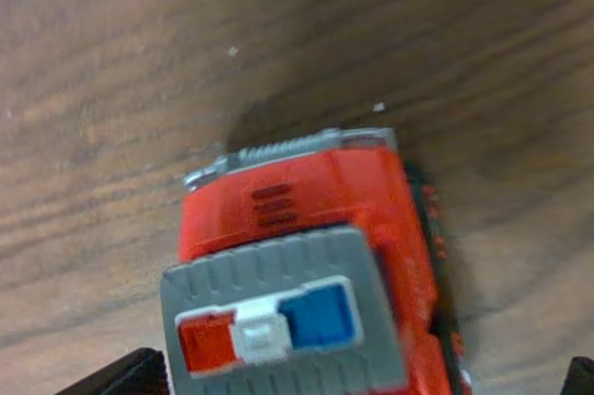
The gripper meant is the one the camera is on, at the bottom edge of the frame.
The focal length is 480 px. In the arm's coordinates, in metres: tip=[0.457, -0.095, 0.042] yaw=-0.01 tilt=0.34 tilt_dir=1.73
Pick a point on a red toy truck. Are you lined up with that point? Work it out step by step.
Red toy truck: pixel (314, 342)
Where the gripper would land: (356, 393)
Gap right in the image ~ -0.008 m
Gap up in the image ~ 0.011 m
Image right, in the arm's axes = (cos(yaw), sin(yaw)) = (cos(-0.01), sin(-0.01)) = (1.000, -0.010)
Image up, in the arm's axes = (-sin(yaw), cos(yaw)) = (0.010, 1.000)
Move = gap right * image right + gap up * image up = -0.008 * (1.000, -0.010) + 0.011 * (0.010, 1.000) = (-0.008, 0.011) m
New position = tip + move = (0.457, -0.095) + (-0.008, 0.011) = (0.449, -0.084) m
Length of the move = sqrt((-0.008)**2 + 0.011**2) = 0.014 m
Lined up (within 0.02 m)? 0.014 < 0.02, so yes
